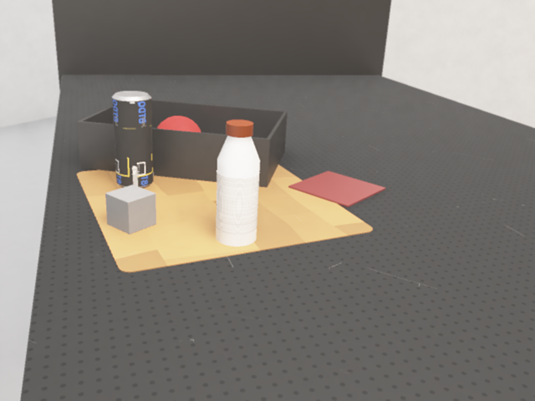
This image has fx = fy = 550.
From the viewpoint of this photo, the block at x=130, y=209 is 648 mm away.
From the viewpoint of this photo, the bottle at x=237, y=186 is 616 mm away.
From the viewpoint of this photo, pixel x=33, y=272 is 2127 mm away.
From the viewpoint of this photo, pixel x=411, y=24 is 3666 mm away.
